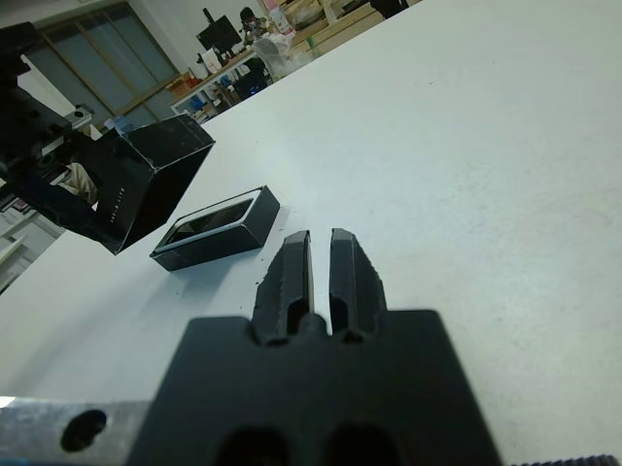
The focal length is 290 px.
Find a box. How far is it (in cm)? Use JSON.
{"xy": [234, 225], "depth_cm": 19.4}
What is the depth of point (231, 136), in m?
0.479
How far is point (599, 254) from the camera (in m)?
0.096
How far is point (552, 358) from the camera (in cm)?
8.4
